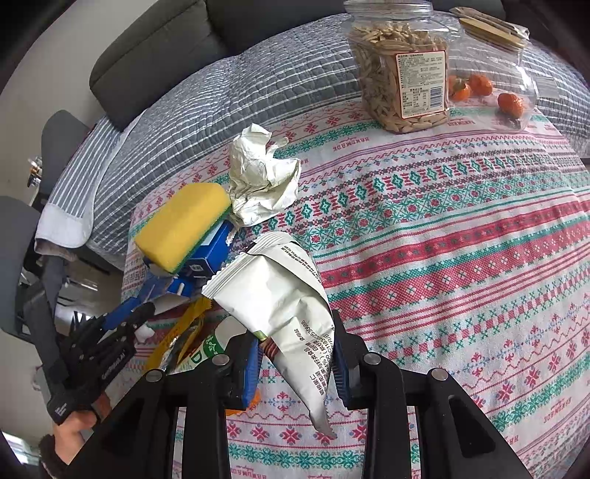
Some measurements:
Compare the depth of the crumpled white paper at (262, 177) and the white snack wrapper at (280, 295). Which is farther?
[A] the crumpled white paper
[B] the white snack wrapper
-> [A] the crumpled white paper
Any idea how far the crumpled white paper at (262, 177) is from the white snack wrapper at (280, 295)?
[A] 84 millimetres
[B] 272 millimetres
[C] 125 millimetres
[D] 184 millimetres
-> [C] 125 millimetres
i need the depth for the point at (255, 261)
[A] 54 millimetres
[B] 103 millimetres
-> [B] 103 millimetres
